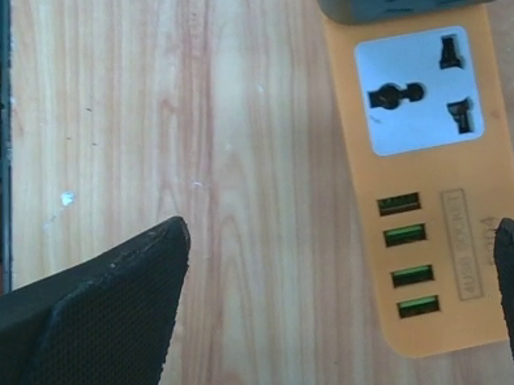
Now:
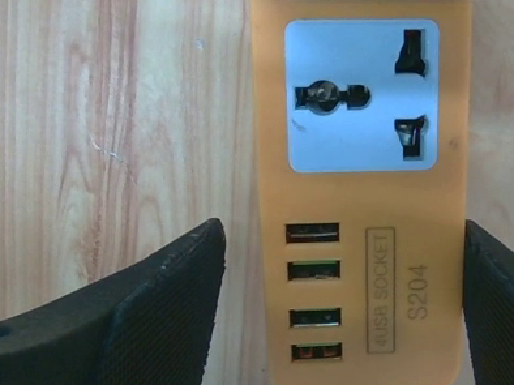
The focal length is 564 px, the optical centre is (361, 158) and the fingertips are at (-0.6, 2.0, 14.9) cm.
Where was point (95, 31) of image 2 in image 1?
[180, 88]
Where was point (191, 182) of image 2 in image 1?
[261, 199]
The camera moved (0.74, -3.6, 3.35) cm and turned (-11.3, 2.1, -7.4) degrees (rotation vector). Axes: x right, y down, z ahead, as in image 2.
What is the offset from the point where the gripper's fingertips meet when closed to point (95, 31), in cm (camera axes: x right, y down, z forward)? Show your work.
Match in image 1: (180, 88)
Lens distortion: small
With the camera's turn undone = (180, 88) rotated by (11.3, -2.1, 7.4) degrees = (166, -57)
Disparity in y = -57 - 31 = -88 px
Pixels from centre = -57 - 158 = -215 px
Depth = (focal length · move down - pixels from centre · move ahead) / disparity = (564 · (-3.6) - (-215) · 3.35) / (-88) = (-2030.4 - (-720.25)) / (-88) = -1310.15 / (-88) = 14.9 cm
Right of the camera = (x - centre x) · depth / focal length = (95 - 361) · 14.9 / 564 = -7.0 cm
Down from the camera = (y - centre y) · depth / focal length = (31 - 158) · 14.9 / 564 = -3.4 cm
Offset = (right, down, depth) - fingertips = (-7.0, -3.4, 14.9) - (-0.6, 2.0, 14.9) = (-6.4, -5.4, 0.0) cm
Between the fingers? no
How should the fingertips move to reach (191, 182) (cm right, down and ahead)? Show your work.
Match in image 1: (261, 199)
Lens distortion: small
With the camera's turn undone = (261, 199) rotated by (11.3, -2.1, 7.4) degrees = (241, 73)
Disparity in y = 73 - 182 = -109 px
Pixels from centre = 73 - 158 = -85 px
Depth = (focal length · move down - pixels from centre · move ahead) / disparity = (564 · (-3.6) - (-85) · 3.35) / (-109) = (-2030.4 - (-284.75)) / (-109) = -1745.65 / (-109) = 16.0 cm
Right of the camera = (x - centre x) · depth / focal length = (191 - 361) · 16.0 / 564 = -4.8 cm
Down from the camera = (y - centre y) · depth / focal length = (182 - 158) · 16.0 / 564 = 0.7 cm
Offset = (right, down, depth) - fingertips = (-4.8, 0.7, 16.0) - (-0.6, 2.0, 14.9) = (-4.2, -1.3, 1.1) cm
Between the fingers? no
